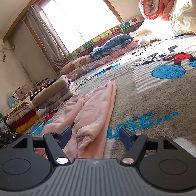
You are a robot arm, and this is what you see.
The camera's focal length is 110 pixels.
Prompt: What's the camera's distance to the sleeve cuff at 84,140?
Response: ~15.7 cm.

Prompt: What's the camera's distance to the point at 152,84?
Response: ~23.4 cm.

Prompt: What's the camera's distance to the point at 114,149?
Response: ~14.4 cm.

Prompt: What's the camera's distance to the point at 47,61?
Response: ~198.9 cm.

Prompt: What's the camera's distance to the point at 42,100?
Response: ~58.9 cm.

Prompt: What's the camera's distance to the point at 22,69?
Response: ~213.3 cm.

